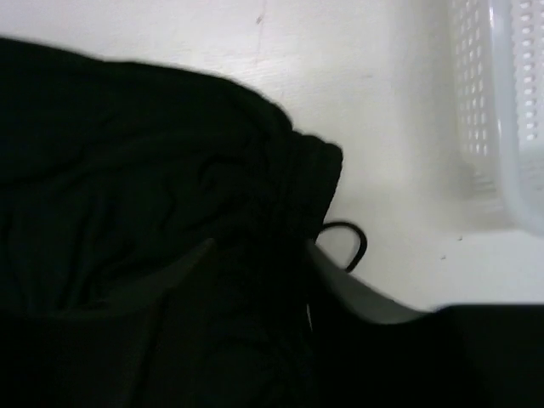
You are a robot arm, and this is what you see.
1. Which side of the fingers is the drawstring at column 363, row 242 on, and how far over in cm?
8.6 cm right
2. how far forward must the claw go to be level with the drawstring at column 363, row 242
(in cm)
roughly 8.0 cm
